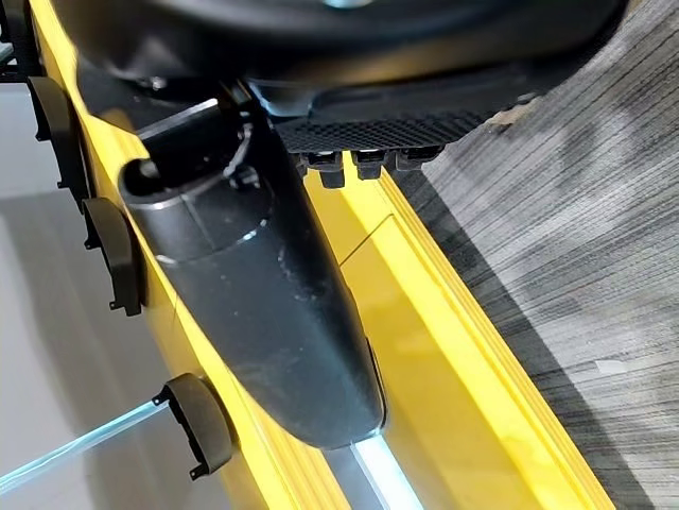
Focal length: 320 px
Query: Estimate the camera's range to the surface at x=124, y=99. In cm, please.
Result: Estimated at 5.3 centimetres.
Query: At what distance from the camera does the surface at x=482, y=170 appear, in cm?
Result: Roughly 67.5 centimetres.
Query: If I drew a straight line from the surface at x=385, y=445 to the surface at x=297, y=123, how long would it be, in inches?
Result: It comes to 39.0 inches.
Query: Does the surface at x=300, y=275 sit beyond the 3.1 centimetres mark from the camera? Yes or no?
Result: yes
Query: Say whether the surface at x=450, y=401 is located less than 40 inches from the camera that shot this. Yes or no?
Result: yes
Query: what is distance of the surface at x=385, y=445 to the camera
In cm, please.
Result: The surface at x=385, y=445 sits about 89.2 centimetres away.
